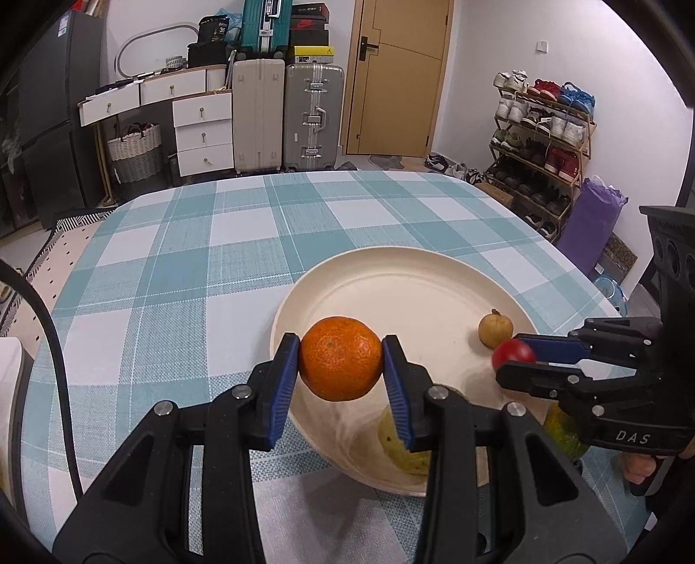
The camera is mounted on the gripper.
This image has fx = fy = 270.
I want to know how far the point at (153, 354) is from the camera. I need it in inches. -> I'd say 6.8 inches.
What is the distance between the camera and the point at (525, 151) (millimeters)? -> The camera is 1407 millimeters from the point at (525, 151).
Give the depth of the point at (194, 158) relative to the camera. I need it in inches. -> 56.3 inches or so.
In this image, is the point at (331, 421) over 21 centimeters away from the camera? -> No
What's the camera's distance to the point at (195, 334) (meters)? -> Close to 0.195 meters.
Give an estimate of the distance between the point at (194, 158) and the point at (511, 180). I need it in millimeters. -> Around 2182 millimeters.
